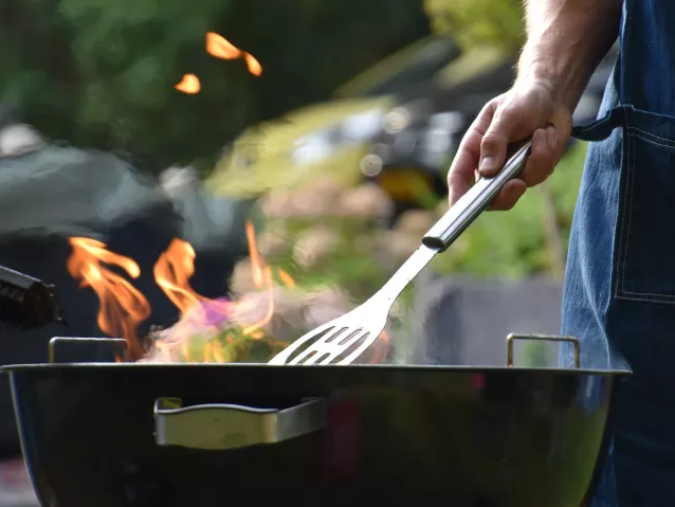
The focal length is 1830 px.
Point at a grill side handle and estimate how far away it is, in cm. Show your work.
Position in the image: (235, 423)
Opposite edges: (157, 428), (326, 419)
Size in pixels = √((326 - 157)² + (428 - 419)²) = 169 px
Physical size ≈ 13.3 cm
Depth = focal length × physical size / size in pixels = 1830 × 13.3 / 169 = 144.0 cm
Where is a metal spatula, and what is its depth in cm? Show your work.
Position in the image: (385, 296)
Opposite edges: (271, 362), (529, 150)
Size in pixels = √((529 - 271)² + (362 - 150)²) = 334 px
Physical size ≈ 30.6 cm
Depth = focal length × physical size / size in pixels = 1830 × 30.6 / 334 = 167.7 cm
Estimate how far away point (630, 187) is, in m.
1.861
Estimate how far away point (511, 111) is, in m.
1.796
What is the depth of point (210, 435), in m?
1.434
